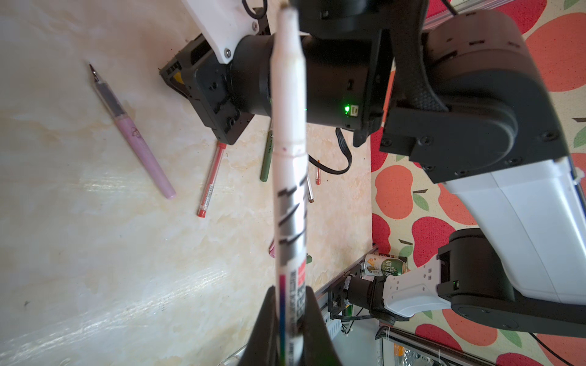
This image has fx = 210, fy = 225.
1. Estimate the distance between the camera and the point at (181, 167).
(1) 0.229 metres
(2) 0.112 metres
1
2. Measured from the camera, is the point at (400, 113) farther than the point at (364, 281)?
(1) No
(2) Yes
1
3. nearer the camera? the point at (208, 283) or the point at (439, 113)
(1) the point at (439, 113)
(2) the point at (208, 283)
1
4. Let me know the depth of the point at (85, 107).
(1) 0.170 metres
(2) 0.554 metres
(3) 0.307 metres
1
